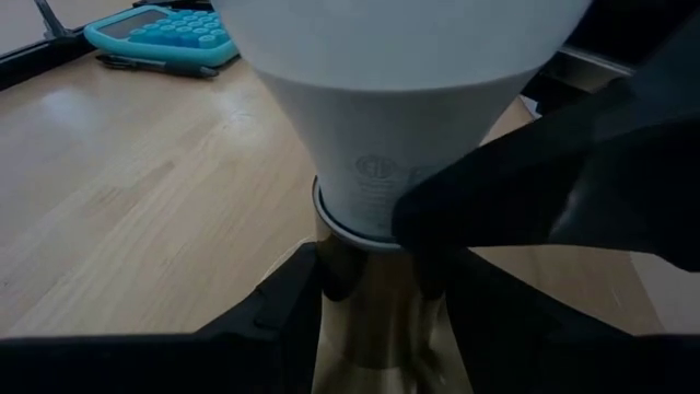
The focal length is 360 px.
### Range to the socket barrel?
9.9 cm.

### Estimate the camera's range to the point at (646, 268).
16.9 cm.

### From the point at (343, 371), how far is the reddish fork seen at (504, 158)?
I don't see the reddish fork anywhere in the frame.

